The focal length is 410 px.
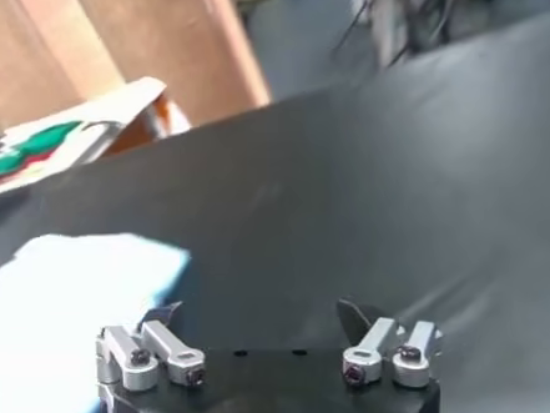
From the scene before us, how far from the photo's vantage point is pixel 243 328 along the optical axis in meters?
0.308

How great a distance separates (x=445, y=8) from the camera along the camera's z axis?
1.988 metres

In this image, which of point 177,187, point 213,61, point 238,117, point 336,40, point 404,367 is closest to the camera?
point 404,367

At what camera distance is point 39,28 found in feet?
6.392

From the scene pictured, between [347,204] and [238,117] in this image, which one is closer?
[347,204]

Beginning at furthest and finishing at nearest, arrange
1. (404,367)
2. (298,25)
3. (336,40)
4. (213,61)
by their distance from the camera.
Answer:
(298,25) → (336,40) → (213,61) → (404,367)

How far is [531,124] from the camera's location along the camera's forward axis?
1.225 feet

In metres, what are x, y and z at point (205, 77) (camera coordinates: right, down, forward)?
(-0.341, -0.620, 1.970)

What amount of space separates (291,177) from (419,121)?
0.147 m

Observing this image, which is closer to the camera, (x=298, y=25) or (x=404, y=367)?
(x=404, y=367)

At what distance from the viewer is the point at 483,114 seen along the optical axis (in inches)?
16.23

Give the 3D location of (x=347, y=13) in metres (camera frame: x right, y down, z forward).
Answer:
(0.698, -1.888, 4.092)

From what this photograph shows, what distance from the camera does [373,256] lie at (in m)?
0.318

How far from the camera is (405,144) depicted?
42.2cm

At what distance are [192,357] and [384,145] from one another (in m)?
0.339

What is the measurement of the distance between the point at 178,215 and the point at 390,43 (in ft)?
7.573

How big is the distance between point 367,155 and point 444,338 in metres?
0.226

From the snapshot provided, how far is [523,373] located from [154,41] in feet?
6.347

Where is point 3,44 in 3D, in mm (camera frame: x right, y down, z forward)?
(-1372, -819, 1961)

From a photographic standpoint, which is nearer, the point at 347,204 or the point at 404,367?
the point at 404,367

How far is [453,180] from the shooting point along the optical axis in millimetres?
354

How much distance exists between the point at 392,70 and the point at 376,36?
248.4 centimetres

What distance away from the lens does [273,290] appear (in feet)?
1.081
